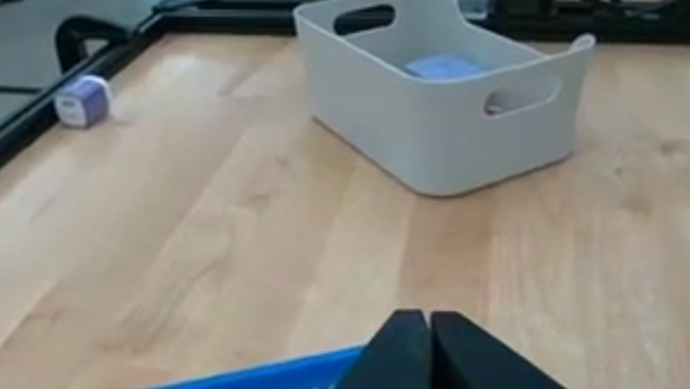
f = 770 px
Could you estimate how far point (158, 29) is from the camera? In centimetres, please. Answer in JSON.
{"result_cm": 79.0}
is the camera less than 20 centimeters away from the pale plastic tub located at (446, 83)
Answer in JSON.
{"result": false}
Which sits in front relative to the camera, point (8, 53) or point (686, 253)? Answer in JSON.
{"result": "point (686, 253)"}
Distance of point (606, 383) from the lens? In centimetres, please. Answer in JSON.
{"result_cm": 34.0}
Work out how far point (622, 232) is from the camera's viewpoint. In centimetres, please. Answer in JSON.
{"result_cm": 44.4}
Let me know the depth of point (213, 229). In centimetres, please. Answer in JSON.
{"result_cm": 46.7}
